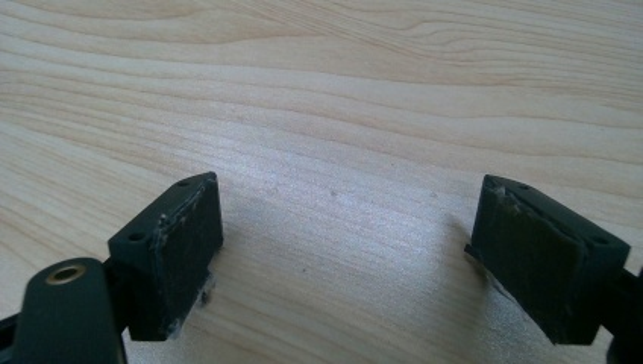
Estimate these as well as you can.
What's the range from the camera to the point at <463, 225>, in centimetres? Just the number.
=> 10.5
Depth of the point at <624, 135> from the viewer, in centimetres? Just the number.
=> 12.1
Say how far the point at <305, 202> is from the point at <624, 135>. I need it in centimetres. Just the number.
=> 12.1
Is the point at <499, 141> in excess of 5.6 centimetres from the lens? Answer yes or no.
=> yes
